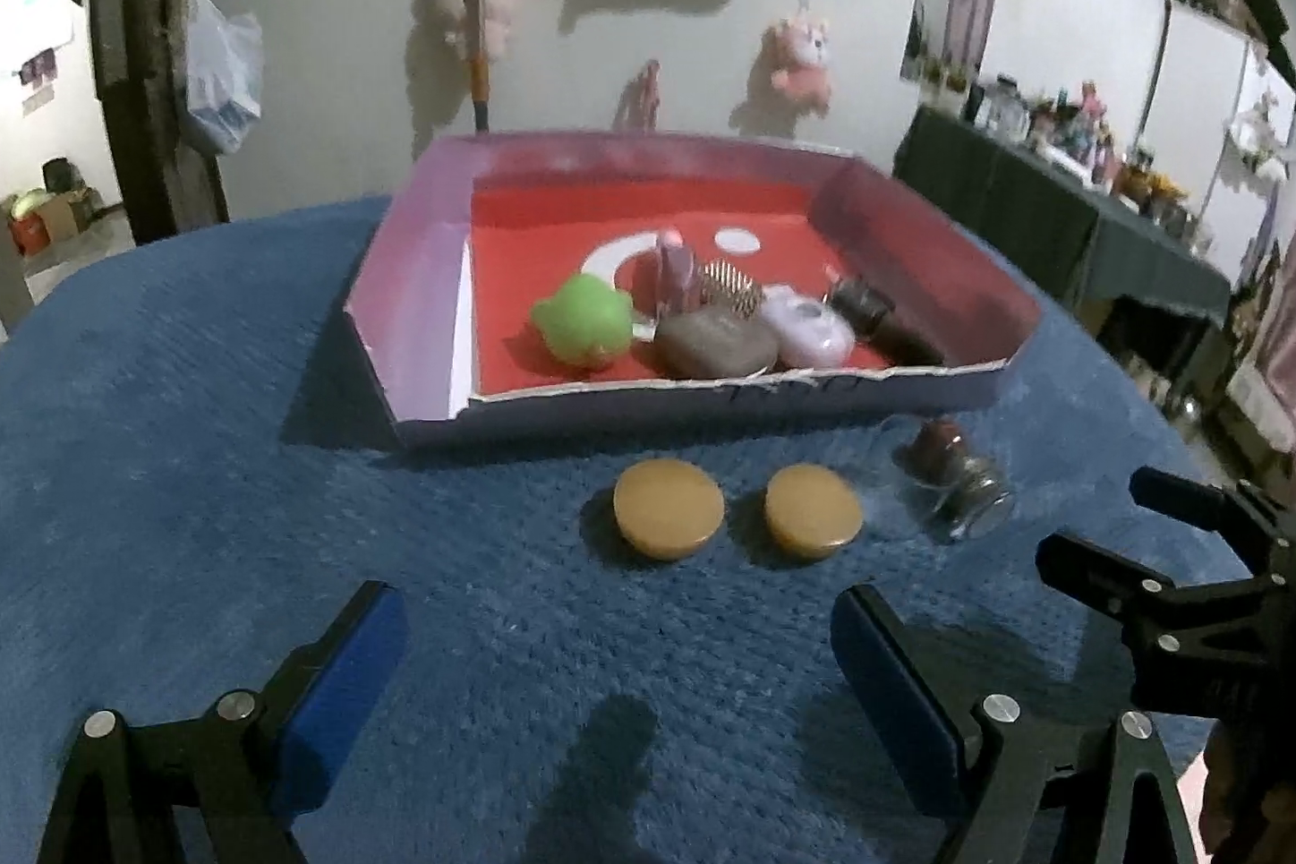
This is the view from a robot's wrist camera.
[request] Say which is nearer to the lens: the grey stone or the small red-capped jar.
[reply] the small red-capped jar
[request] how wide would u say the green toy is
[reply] 0.045 meters
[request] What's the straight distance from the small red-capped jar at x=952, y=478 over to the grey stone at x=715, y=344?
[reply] 0.120 meters
